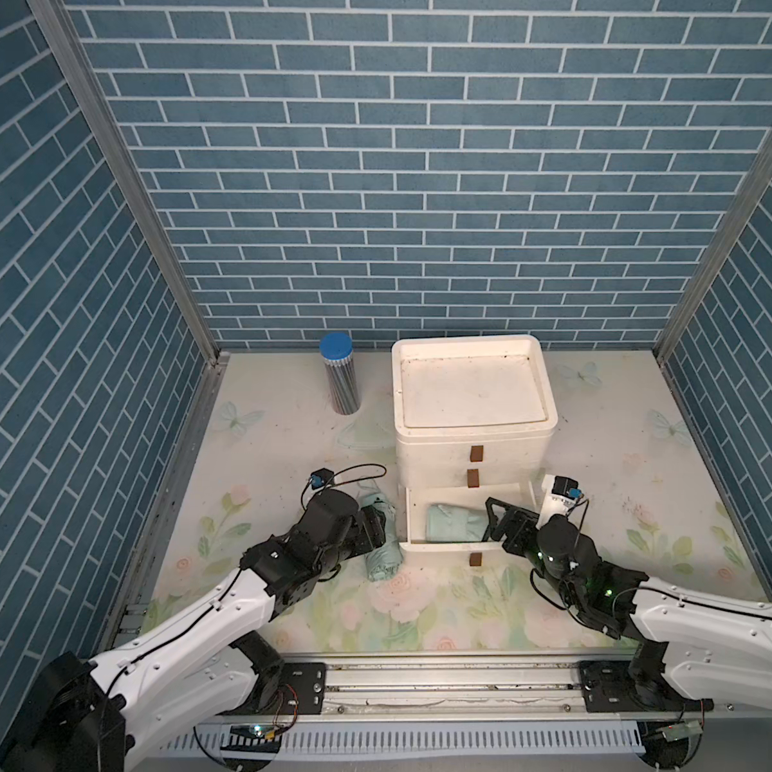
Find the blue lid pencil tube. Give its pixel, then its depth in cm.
(336, 349), 96.1 cm
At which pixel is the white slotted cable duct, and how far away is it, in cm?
(572, 738), 71.6 cm
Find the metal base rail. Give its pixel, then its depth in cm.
(359, 689), 76.7 cm
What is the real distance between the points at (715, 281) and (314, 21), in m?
0.95
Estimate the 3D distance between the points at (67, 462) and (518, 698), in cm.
80.9
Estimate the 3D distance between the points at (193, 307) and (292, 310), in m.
0.23
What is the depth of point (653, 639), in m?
0.59
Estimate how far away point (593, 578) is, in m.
0.64
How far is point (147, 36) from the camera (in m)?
0.74
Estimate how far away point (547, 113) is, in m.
0.83
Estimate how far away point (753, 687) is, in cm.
53.4
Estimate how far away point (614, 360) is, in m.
1.23
